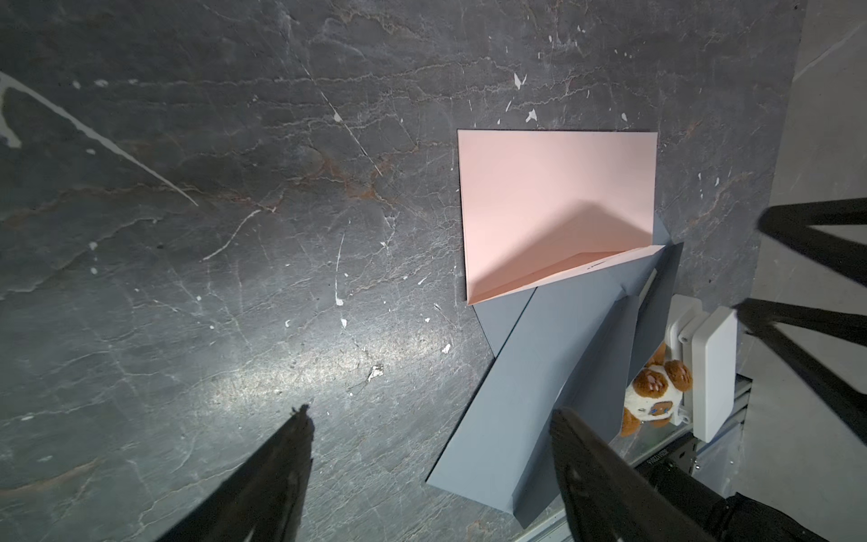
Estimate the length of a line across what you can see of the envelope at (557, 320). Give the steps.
Actual span ~ 29.6 cm
Edge pixels: (540, 511), (575, 132)
Apparent span = sqrt((575 - 540)**2 + (511 - 132)**2) = 381 px
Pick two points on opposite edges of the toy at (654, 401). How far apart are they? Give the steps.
Actual span ~ 8.9 cm
Edge pixels: (629, 434), (684, 364)
Apparent span = sqrt((684 - 629)**2 + (434 - 364)**2) = 89 px
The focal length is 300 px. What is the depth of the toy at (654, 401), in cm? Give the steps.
Depth = focal length * actual span / apparent span = 300 * 8.9 / 89 = 30.0 cm
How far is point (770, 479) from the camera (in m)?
0.54
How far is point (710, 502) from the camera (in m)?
0.34
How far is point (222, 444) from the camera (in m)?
0.16
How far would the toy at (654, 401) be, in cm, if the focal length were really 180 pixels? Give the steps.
Depth = focal length * actual span / apparent span = 180 * 8.9 / 89 = 18.0 cm
